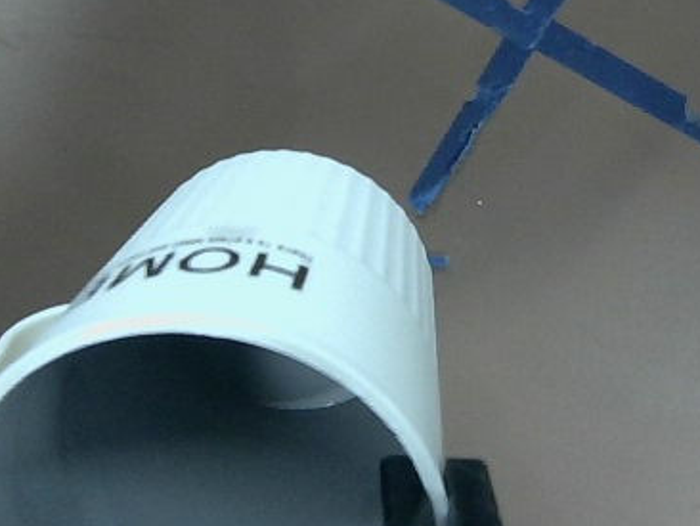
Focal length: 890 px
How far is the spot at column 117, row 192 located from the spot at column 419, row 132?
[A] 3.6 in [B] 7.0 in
[A] 3.6 in
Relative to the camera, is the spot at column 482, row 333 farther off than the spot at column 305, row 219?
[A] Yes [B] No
[A] Yes
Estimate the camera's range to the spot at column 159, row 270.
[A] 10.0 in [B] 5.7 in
[B] 5.7 in
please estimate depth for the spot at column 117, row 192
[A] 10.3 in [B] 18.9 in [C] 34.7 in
[A] 10.3 in
